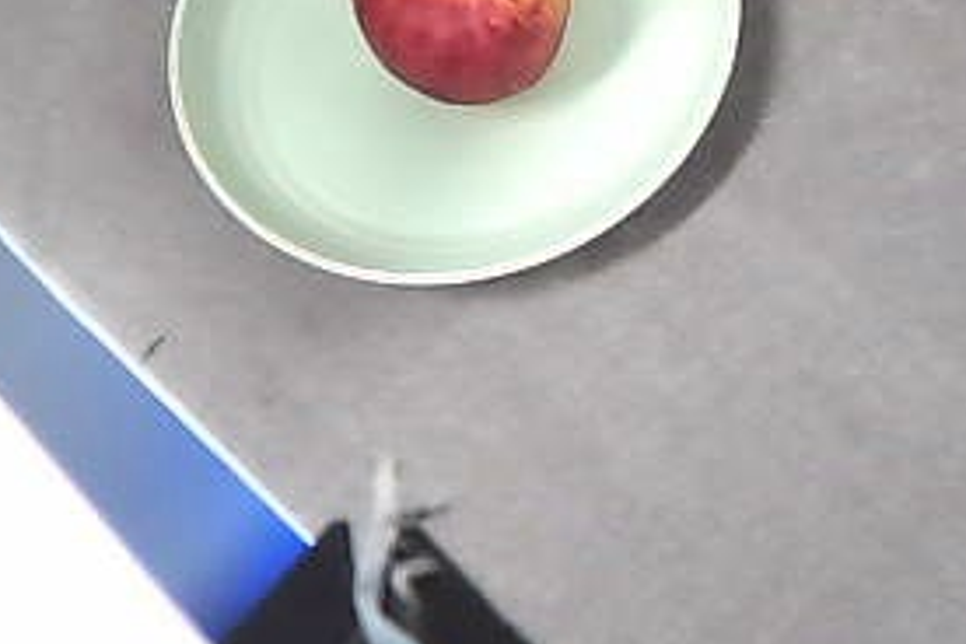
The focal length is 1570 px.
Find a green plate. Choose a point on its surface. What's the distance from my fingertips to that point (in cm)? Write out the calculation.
Where the fingertips would meet: at (376, 561), depth ≈ 13.4 cm
Green plate: at (369, 176), depth ≈ 54.9 cm
Forward = object depth − fingertip depth = 54.9 − 13.4 = 41.5 cm
Right of the fingertips ≈ -0.3 cm
Down from the fingertips ≈ -5.4 cm
Straight-line distance = √(forward² + right² + down²) = √(41.5² + (-0.3)² + (-5.4)²) = 41.9 cm
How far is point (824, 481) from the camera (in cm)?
47.7
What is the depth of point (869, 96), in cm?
52.6
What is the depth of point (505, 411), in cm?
50.9
